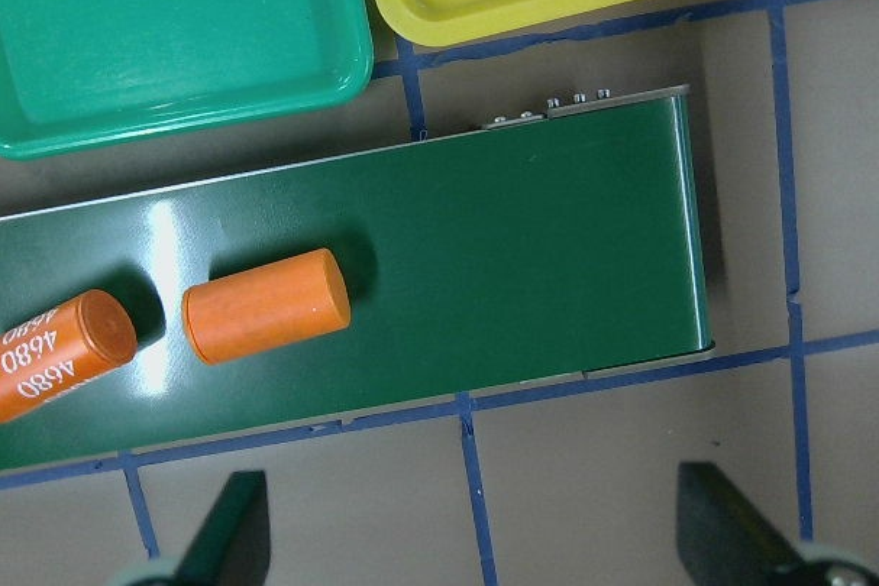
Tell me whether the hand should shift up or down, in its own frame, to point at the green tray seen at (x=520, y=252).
Up.

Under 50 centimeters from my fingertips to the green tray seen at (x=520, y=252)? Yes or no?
Yes.

